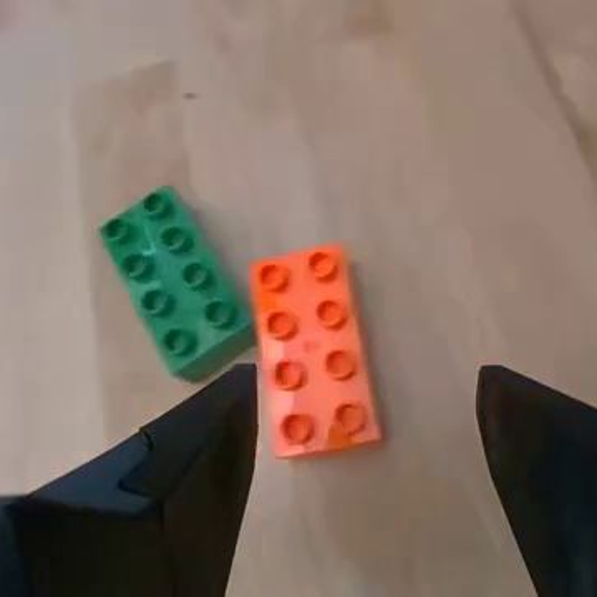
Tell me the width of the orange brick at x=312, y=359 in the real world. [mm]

Something like 31mm.

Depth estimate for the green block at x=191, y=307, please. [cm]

Around 17.7cm.

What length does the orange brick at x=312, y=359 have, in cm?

It comes to about 6.2cm.

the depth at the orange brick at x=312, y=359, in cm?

Approximately 16.4cm.

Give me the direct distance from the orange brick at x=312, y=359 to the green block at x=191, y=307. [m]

Close to 0.045m.

